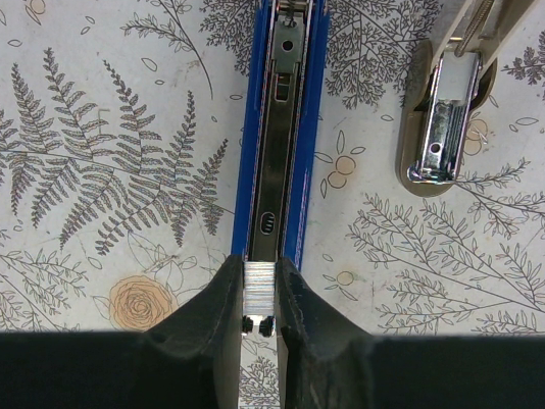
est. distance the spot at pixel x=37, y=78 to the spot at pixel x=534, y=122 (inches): 9
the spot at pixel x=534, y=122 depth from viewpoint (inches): 7
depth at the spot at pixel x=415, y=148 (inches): 7
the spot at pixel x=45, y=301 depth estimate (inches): 9
